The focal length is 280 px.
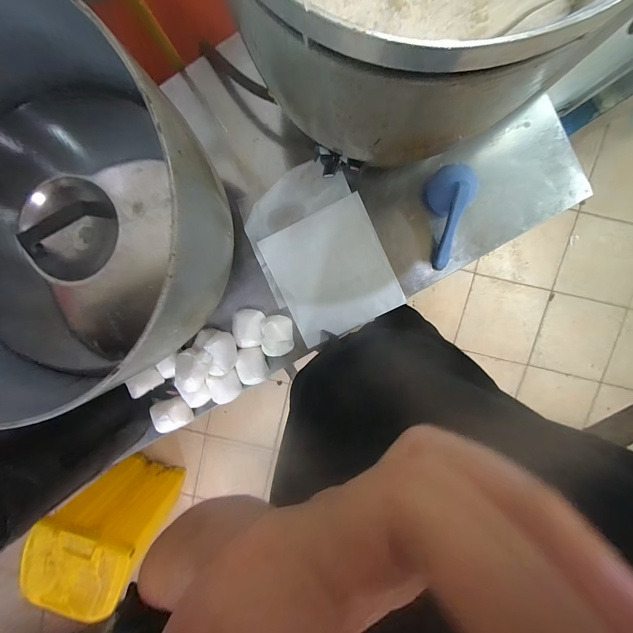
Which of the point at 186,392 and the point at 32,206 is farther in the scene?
the point at 186,392

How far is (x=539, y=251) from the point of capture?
1.402 meters

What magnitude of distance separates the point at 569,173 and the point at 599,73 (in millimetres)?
650

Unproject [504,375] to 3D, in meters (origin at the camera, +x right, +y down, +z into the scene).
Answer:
(1.013, 0.318, 1.500)

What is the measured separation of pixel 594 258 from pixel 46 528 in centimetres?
271.1

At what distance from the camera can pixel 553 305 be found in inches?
57.21

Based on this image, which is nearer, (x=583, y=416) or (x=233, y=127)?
(x=233, y=127)

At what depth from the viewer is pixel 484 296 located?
145.7 cm

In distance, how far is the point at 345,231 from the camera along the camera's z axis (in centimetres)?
61.2

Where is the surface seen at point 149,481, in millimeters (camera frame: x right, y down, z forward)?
(-821, 814, 1374)

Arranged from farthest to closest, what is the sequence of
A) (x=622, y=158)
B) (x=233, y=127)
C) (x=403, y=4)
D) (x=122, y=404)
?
(x=622, y=158), (x=233, y=127), (x=122, y=404), (x=403, y=4)

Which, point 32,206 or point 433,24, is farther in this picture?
point 32,206

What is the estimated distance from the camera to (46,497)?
42.5 cm

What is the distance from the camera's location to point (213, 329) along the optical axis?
25.11 inches

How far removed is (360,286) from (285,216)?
0.757 ft

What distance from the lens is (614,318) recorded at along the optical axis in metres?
1.424

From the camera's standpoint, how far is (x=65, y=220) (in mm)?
379

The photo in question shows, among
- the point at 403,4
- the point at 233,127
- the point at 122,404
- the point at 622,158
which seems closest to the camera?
the point at 403,4

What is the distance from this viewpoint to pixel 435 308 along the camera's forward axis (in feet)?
4.771

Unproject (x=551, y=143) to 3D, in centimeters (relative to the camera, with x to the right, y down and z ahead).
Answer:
(48.5, -35.8, 57.6)

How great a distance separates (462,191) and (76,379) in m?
0.851

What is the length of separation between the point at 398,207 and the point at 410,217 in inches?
1.39

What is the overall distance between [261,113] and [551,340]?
1706 millimetres
